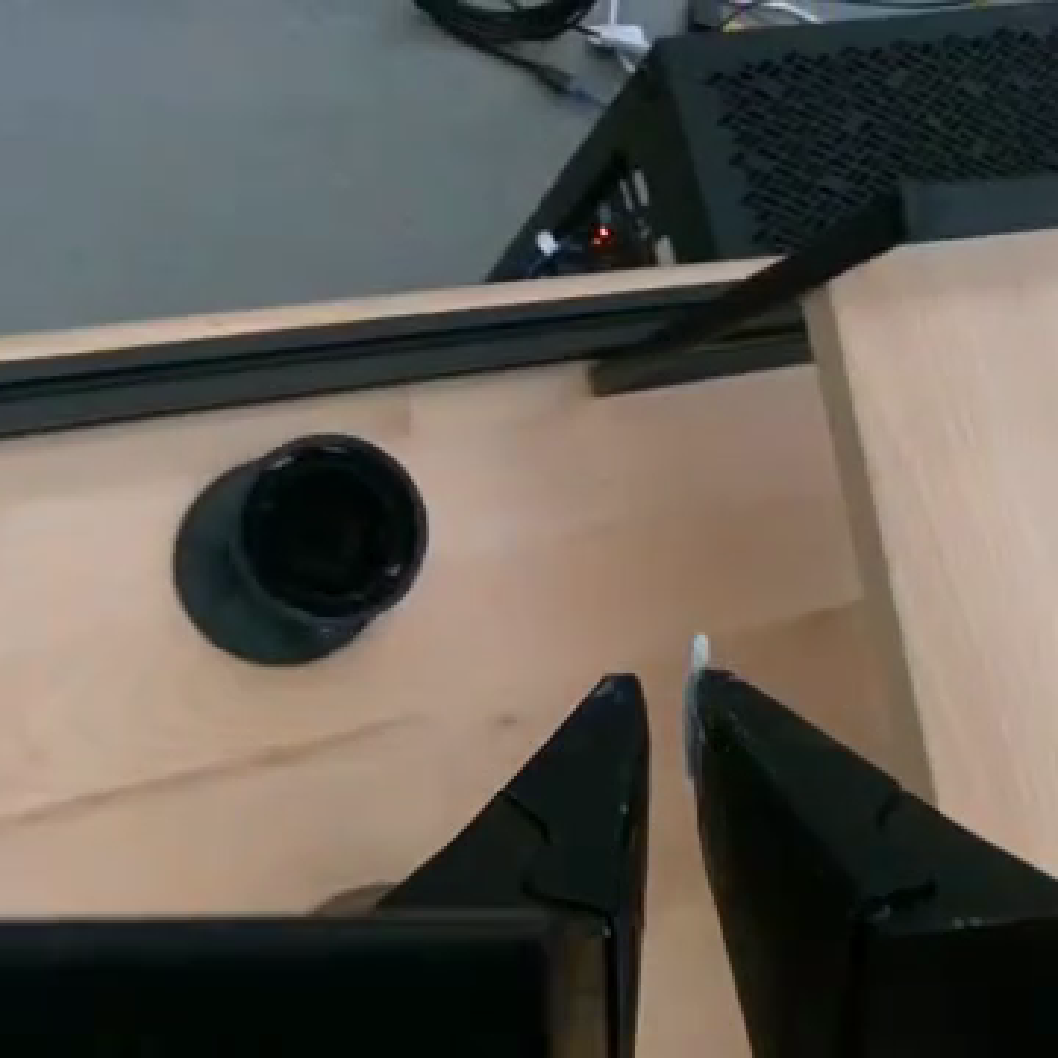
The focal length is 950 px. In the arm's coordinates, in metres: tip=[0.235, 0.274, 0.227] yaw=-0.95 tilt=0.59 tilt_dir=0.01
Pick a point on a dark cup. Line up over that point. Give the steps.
Dark cup: pixel (301, 553)
Spot straight below the gripper: (361, 675)
Offset right in the image ≈ -0.035 m
Offset up in the image ≈ 0.023 m
Image right, in the arm's axes = (cos(yaw), sin(yaw)) = (cos(-0.95), sin(-0.95)) = (0.582, -0.813)
Image up, in the arm's axes = (-sin(yaw), cos(yaw)) = (0.813, 0.582)
Move = offset right × image right + offset up × image up = -0.035 × (0.582, -0.813) + 0.023 × (0.813, 0.582) = (-0.002, 0.042) m
Goal = tip + move = (0.235, 0.274) + (-0.002, 0.042) = (0.233, 0.316) m
Length of the move = √((-0.002)² + 0.042²) = 0.042 m
Lined up already (within 0.02 m)? 0.042 ≥ 0.02, so no
